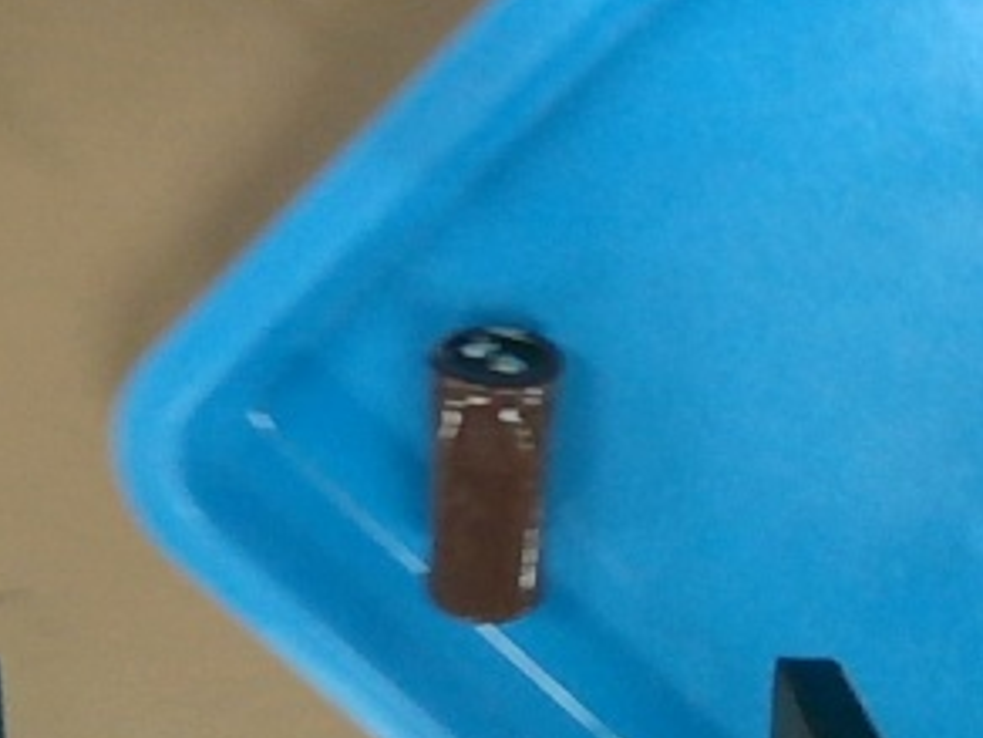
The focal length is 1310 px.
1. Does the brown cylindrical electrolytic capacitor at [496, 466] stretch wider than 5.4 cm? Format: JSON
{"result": false}
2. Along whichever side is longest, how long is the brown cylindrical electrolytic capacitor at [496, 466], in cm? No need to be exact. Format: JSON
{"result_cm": 7}
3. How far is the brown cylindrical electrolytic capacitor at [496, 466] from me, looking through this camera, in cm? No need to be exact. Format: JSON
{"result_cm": 28}
